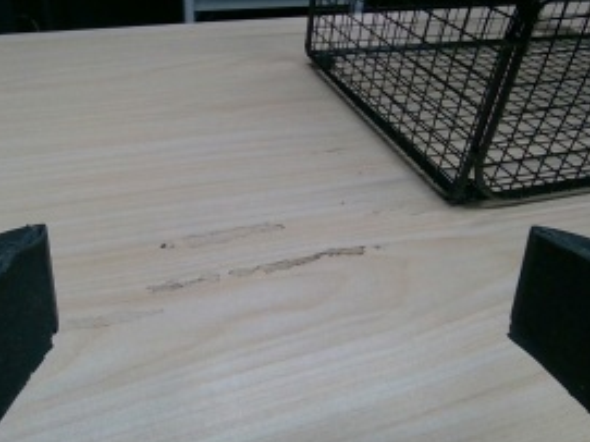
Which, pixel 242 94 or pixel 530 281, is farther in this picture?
pixel 242 94

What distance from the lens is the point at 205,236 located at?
21.2 cm

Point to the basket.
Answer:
(519, 88)

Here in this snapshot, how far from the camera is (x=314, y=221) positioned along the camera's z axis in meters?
0.229

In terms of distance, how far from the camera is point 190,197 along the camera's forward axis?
0.235m

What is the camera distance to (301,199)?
0.241 m

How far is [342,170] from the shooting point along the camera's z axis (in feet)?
0.869

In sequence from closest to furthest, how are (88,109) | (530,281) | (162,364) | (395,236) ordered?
(530,281) < (162,364) < (395,236) < (88,109)

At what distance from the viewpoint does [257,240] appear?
0.214 meters

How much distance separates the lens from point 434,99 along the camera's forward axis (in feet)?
1.123

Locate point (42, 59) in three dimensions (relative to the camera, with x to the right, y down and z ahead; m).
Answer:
(-0.205, -0.131, 0.359)

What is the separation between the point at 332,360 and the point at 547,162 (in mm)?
195

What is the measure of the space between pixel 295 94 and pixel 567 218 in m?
0.184

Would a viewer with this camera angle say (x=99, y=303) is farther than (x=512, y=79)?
No

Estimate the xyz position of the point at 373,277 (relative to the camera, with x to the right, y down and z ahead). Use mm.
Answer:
(32, 23, 202)

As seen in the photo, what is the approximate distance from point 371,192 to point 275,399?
129 mm

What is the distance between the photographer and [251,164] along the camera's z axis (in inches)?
10.35

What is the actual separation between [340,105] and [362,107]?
1.8cm
